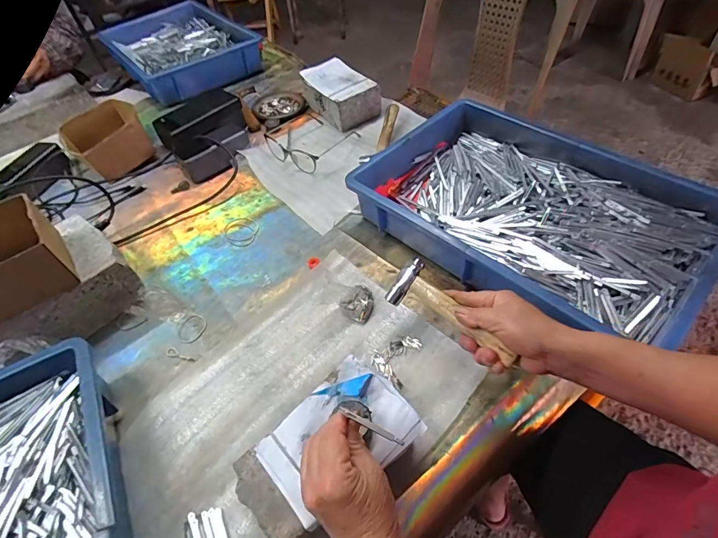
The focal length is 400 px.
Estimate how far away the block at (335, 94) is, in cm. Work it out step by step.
Edge pixels: (326, 60), (358, 126)
True span ~ 15.0 cm
Span in pixels = sqrt((358 - 326)**2 + (126 - 60)**2) = 73 px
Depth = focal length * true span / span in pixels = 400 * 15.0 / 73 = 82.2 cm
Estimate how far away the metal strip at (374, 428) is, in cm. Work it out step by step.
Edge pixels: (338, 409), (403, 444)
True span ~ 6.0 cm
Span in pixels = sqrt((403 - 338)**2 + (444 - 409)**2) = 74 px
Depth = focal length * true span / span in pixels = 400 * 6.0 / 74 = 32.4 cm
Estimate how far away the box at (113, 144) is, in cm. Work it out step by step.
Edge pixels: (65, 147), (135, 109)
True span ~ 15.2 cm
Span in pixels = sqrt((135 - 65)**2 + (147 - 109)**2) = 80 px
Depth = focal length * true span / span in pixels = 400 * 15.2 / 80 = 76.0 cm
